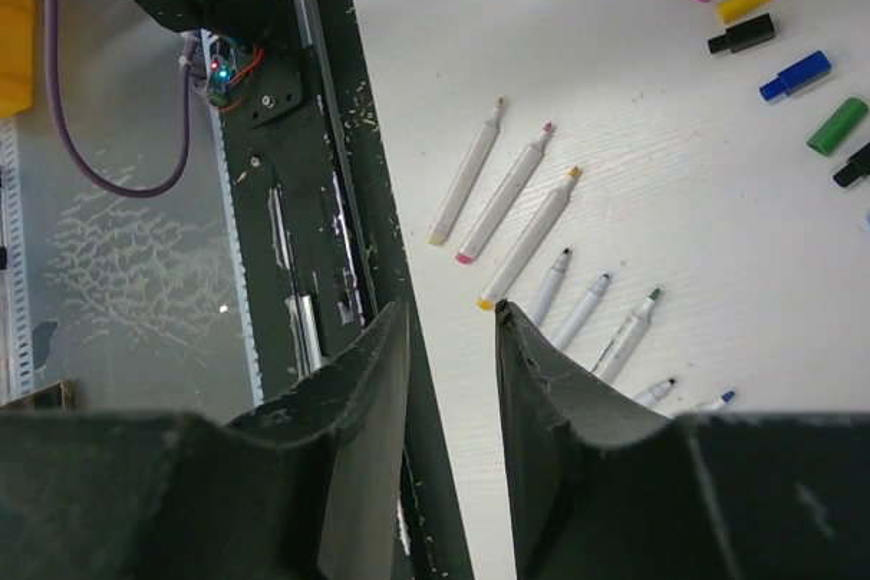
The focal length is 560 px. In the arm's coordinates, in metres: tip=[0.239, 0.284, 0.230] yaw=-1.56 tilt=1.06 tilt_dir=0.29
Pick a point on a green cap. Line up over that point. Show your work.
Green cap: pixel (840, 125)
Where the gripper would land: (613, 305)
Gap right in the picture ~ 0.123 m
Gap up in the picture ~ 0.094 m
Picture right, in the arm's axes = (cos(yaw), sin(yaw)) = (cos(-1.56), sin(-1.56)) = (0.011, -1.000)
Picture up, in the arm's axes = (-sin(yaw), cos(yaw)) = (1.000, 0.011)
Move = gap right * picture right + gap up * picture up = 0.123 * (0.011, -1.000) + 0.094 * (1.000, 0.011) = (0.095, -0.122) m
Goal = tip + move = (0.239, 0.284) + (0.095, -0.122) = (0.334, 0.162) m
Length of the move = sqrt(0.095**2 + (-0.122)**2) = 0.155 m
Lined up to begin with (within 0.02 m)? 0.155 >= 0.02, so no
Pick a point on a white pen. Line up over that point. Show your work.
White pen: pixel (474, 158)
Where the gripper would land: (613, 305)
Gap right in the picture ~ -0.092 m
Gap up in the picture ~ 0.102 m
Picture right, in the arm's axes = (cos(yaw), sin(yaw)) = (cos(-1.56), sin(-1.56)) = (0.011, -1.000)
Picture up, in the arm's axes = (-sin(yaw), cos(yaw)) = (1.000, 0.011)
Move = gap right * picture right + gap up * picture up = -0.092 * (0.011, -1.000) + 0.102 * (1.000, 0.011) = (0.101, 0.093) m
Goal = tip + move = (0.239, 0.284) + (0.101, 0.093) = (0.340, 0.377) m
Length of the move = sqrt(0.101**2 + 0.093**2) = 0.137 m
Lined up to begin with (within 0.02 m)? 0.137 >= 0.02, so no
